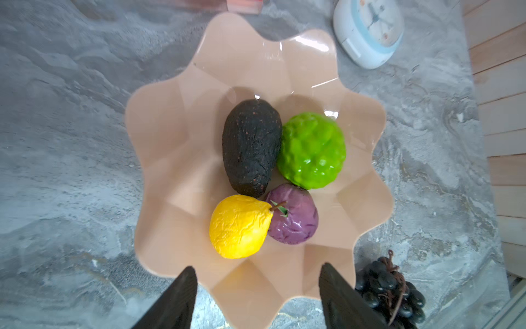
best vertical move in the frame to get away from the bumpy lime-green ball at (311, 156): down
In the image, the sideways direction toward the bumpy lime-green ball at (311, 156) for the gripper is right.
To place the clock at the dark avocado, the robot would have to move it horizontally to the left in the image.
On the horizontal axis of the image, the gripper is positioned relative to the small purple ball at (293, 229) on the left.
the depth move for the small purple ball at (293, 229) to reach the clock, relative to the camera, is farther
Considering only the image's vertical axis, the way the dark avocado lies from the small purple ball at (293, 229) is up.
